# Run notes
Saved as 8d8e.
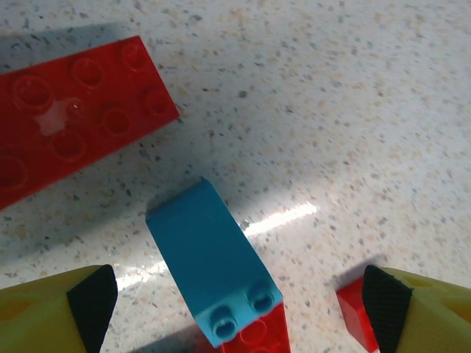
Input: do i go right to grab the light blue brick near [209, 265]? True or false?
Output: False
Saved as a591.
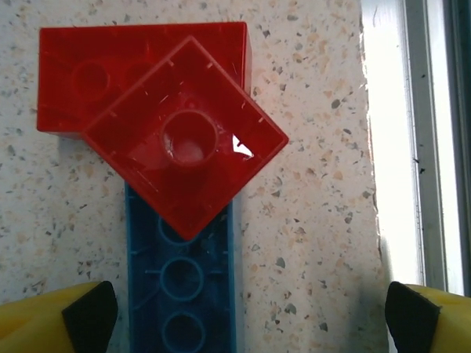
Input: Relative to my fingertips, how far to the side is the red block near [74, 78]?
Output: Left by 5.5 centimetres
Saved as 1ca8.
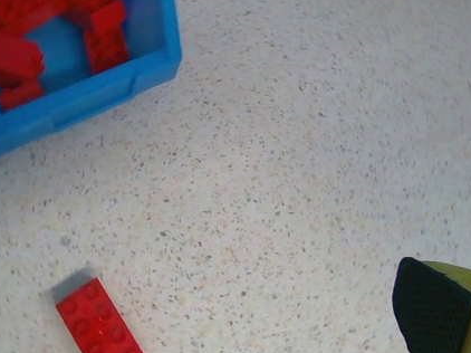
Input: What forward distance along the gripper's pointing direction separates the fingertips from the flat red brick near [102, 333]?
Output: Roughly 11.6 centimetres
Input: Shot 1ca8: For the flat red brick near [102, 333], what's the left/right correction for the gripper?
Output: Left by 5.3 centimetres
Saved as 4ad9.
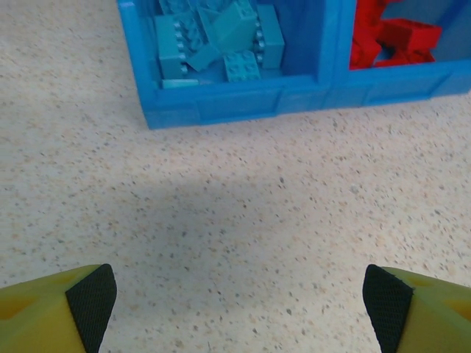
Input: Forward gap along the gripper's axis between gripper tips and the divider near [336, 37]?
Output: Roughly 17.1 centimetres
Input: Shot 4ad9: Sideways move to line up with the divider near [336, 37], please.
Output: Right by 7.1 centimetres
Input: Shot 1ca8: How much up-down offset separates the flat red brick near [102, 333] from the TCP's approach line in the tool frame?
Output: Down by 17.3 centimetres
